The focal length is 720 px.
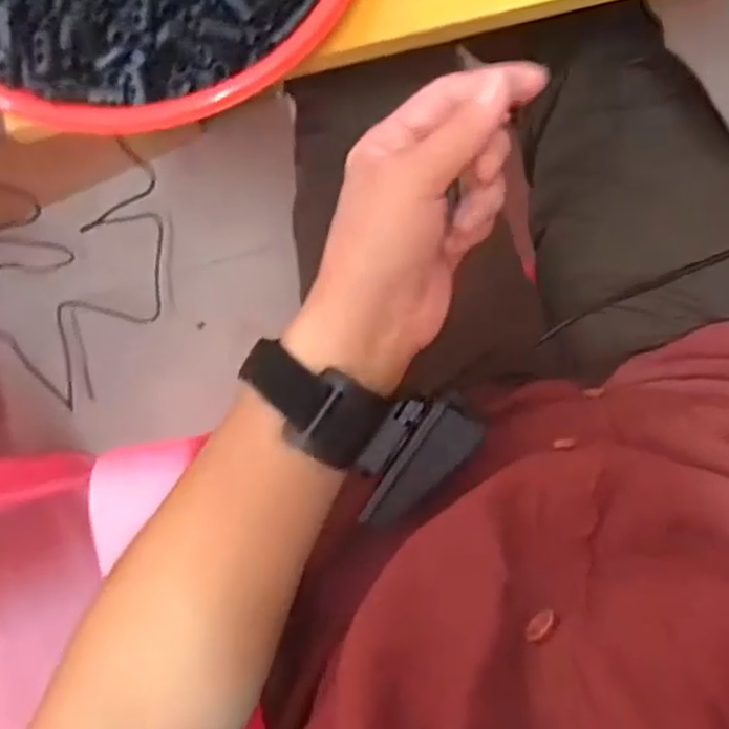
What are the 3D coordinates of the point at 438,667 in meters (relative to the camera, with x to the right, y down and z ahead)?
(0.026, 0.102, 0.251)

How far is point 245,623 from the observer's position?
29.3 cm

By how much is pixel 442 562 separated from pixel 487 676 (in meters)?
0.045

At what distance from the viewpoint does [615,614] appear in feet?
0.835

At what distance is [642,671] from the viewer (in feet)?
0.775

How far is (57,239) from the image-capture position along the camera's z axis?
2.833ft

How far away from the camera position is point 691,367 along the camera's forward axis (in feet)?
1.203

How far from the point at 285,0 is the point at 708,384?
0.279 metres

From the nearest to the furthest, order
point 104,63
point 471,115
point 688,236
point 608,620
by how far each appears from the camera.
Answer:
point 608,620 < point 471,115 < point 104,63 < point 688,236

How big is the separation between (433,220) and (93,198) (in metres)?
0.683

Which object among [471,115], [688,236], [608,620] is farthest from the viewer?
[688,236]

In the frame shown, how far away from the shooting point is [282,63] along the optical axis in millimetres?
343

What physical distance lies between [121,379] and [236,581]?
638mm

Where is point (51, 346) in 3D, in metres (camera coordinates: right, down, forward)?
(-0.369, -0.024, 0.893)

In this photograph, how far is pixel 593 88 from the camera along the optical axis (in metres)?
0.476

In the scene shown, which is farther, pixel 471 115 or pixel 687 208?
pixel 687 208

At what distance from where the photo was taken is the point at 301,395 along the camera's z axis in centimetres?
29.1

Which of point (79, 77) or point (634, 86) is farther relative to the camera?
point (634, 86)

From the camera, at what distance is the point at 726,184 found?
1.455 ft

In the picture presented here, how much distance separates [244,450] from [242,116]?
26.90 inches

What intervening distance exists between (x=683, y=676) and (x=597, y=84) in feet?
1.261

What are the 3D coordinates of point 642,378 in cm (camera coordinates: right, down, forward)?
(14.3, 0.6, 36.1)

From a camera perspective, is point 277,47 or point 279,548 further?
point 277,47
